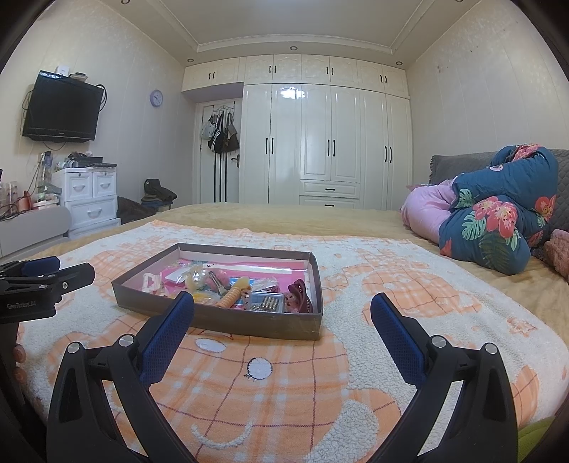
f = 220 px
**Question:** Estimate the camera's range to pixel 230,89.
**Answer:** ~2.65 metres

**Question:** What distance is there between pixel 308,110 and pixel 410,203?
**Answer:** ~2.24 metres

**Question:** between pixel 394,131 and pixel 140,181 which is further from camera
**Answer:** pixel 394,131

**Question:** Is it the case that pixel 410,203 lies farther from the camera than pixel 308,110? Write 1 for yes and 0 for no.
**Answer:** 0

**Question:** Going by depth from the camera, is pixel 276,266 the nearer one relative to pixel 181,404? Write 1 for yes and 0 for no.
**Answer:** 0

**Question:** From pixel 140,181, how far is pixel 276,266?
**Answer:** ~2.41 metres

